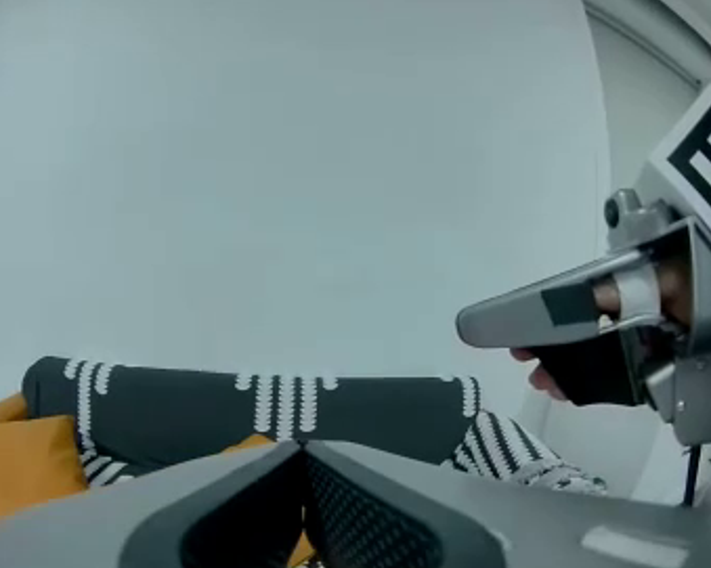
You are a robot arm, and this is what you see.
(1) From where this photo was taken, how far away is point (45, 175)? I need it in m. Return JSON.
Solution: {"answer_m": 0.760}
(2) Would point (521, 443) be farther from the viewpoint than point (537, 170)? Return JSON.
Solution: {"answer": false}
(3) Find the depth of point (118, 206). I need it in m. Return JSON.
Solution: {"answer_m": 0.826}
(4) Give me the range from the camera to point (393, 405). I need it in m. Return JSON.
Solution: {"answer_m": 0.955}
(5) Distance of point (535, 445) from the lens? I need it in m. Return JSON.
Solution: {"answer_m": 0.815}
